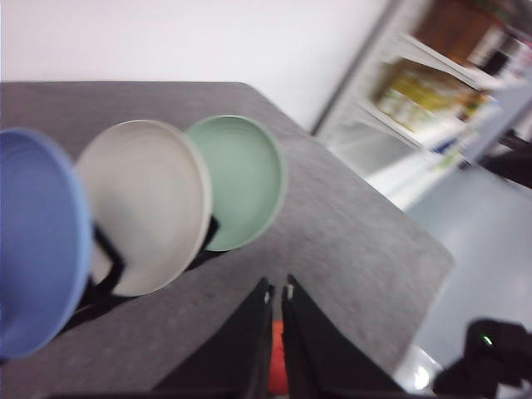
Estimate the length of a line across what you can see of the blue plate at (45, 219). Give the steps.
Real size ≈ 17.7 cm
Opposite edges: (45, 138), (45, 344)
Apparent size = 344 - 138 = 206 px
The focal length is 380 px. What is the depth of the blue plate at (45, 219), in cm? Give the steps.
Distance from the camera = focal length · real size / apparent size = 380 · 17.7 / 206 = 32.7 cm
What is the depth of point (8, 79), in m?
0.665
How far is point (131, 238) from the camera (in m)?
0.472
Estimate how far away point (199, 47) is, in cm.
94.9
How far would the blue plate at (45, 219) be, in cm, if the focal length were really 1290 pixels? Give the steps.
Distance from the camera = focal length · real size / apparent size = 1290 · 17.7 / 206 = 110.8 cm
